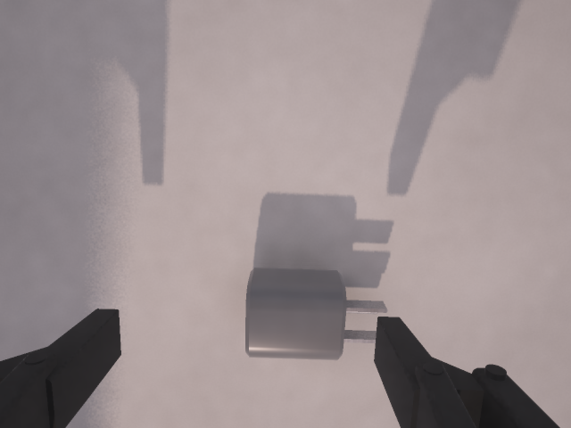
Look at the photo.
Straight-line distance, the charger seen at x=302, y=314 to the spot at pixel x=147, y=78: 10.2 centimetres.
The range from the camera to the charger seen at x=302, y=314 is 13.8 centimetres.
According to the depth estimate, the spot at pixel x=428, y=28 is 13.9 centimetres from the camera.
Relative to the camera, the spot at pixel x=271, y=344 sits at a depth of 14.1 centimetres.
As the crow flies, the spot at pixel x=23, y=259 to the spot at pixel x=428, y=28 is 18.1 centimetres.
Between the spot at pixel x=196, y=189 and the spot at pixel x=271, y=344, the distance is 6.5 centimetres.
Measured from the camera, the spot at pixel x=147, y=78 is 14.4 centimetres away.
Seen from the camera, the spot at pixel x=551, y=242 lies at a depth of 15.8 centimetres.
